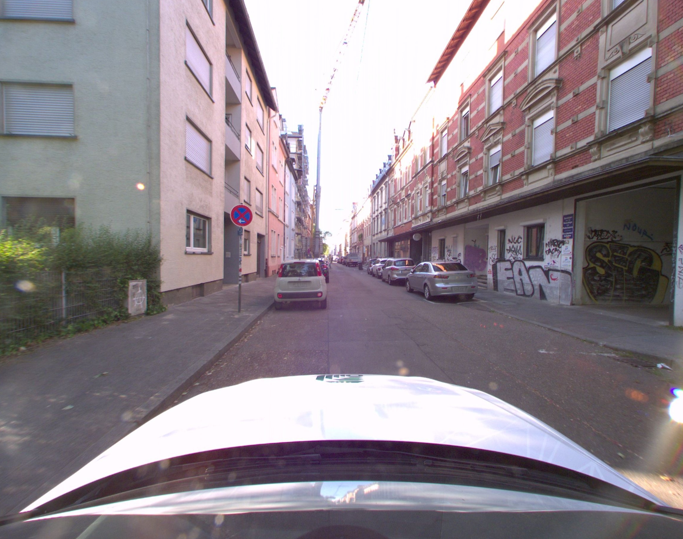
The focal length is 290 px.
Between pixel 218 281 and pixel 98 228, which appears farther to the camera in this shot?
pixel 218 281

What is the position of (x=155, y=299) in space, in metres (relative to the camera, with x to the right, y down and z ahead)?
(-4.73, 0.76, 7.22)

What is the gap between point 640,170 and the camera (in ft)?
21.3

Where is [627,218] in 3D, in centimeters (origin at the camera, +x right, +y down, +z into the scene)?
(900, -157, 923)

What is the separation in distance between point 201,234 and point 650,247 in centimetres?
1562

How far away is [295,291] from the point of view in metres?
8.53

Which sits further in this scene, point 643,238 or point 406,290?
point 406,290

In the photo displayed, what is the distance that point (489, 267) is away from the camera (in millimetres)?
13838

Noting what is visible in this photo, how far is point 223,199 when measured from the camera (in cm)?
1164

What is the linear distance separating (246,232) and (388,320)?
11.1 meters

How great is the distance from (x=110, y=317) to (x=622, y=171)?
1135 cm

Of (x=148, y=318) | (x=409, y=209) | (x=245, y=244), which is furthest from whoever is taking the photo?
(x=409, y=209)

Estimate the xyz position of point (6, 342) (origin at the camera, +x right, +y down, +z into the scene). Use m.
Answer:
(-4.62, 1.00, 3.89)

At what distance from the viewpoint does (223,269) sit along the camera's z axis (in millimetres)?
11797

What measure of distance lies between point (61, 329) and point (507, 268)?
14012 millimetres

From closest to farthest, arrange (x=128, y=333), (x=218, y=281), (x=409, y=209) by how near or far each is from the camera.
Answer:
(x=128, y=333)
(x=218, y=281)
(x=409, y=209)

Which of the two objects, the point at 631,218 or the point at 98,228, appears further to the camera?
the point at 631,218

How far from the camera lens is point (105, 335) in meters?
4.93

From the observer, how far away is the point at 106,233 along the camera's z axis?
6.51 m

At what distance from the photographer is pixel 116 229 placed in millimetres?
7101

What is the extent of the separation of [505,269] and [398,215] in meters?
20.0

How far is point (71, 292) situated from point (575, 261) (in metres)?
12.7

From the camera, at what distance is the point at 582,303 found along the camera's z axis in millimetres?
9196
